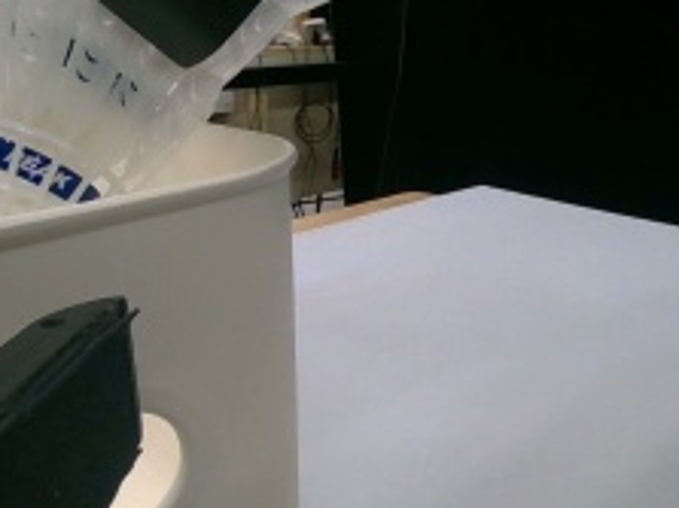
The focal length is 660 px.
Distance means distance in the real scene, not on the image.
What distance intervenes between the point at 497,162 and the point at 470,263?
38.08 inches

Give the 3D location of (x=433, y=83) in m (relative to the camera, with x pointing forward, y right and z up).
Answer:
(1.513, 0.216, 0.387)

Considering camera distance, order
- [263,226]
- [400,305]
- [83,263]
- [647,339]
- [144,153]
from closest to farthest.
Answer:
[83,263], [263,226], [144,153], [647,339], [400,305]

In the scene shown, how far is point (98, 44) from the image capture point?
136mm

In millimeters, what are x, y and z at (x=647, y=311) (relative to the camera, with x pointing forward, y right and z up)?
(413, 197, -37)

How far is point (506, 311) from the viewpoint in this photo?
419 millimetres

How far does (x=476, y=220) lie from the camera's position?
24.27 inches

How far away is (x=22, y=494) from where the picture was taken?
0.061 m

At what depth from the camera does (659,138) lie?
1126 millimetres

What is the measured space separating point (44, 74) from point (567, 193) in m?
1.271

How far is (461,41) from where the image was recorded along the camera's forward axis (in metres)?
1.445

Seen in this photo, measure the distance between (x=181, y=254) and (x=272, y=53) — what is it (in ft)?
5.518

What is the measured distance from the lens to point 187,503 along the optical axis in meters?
0.128

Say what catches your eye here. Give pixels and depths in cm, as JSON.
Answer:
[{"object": "white bin", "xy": [25, 296], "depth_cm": 9.6}]

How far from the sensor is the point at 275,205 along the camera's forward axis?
0.424 ft

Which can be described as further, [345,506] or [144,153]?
[345,506]

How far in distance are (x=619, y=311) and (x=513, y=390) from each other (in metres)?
0.130

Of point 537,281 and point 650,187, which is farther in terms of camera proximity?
point 650,187
